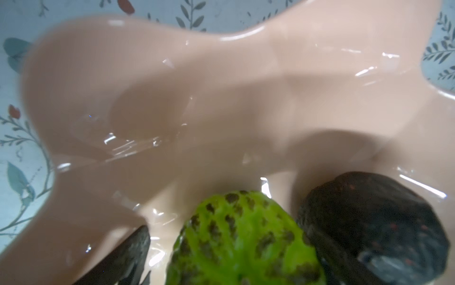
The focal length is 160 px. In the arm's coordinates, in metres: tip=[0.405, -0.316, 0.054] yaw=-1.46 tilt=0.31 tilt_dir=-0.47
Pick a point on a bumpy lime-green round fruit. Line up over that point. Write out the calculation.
Bumpy lime-green round fruit: at (241, 242)
Going straight down, the gripper lands at: (220, 201)
Gap right in the picture ~ 0.002 m
Gap up in the picture ~ 0.017 m (as if seen from straight overhead; perspective puts the point's pixel below the landing spot)
Picture right, in the arm's axes = (cos(yaw), sin(yaw)) = (cos(-1.46), sin(-1.46)) = (0.111, -0.994)
Picture up, in the arm's axes = (-sin(yaw), cos(yaw)) = (0.994, 0.111)
Move = gap right * picture right + gap up * picture up = 0.002 * (0.111, -0.994) + 0.017 * (0.994, 0.111) = (0.017, 0.000) m
New position = tip + move = (0.405, -0.316) + (0.017, 0.000) = (0.422, -0.316) m
Distance to move = sqrt(0.017**2 + 0.000**2) = 0.017 m
Lined up before moving (within 0.02 m)? 0.017 < 0.02, so yes
